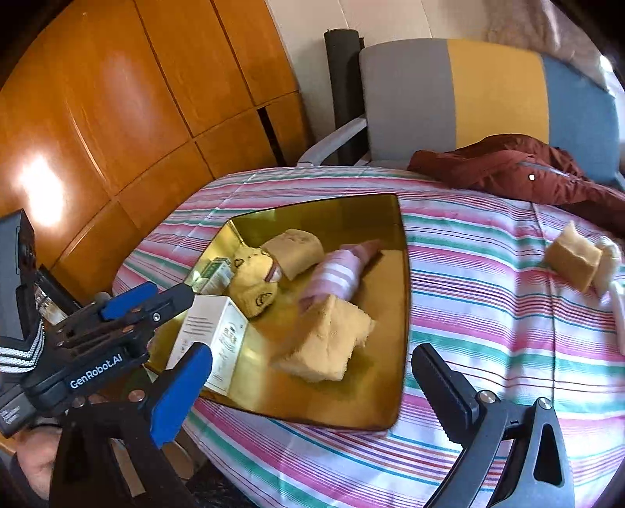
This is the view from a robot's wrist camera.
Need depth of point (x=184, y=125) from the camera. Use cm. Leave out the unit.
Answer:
70
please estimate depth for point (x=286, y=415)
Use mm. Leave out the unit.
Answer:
195
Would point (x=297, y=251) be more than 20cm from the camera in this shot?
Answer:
Yes.
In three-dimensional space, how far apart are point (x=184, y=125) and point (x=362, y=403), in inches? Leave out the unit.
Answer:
40
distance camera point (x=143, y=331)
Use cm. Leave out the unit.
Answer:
10
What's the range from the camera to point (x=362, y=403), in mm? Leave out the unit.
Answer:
185
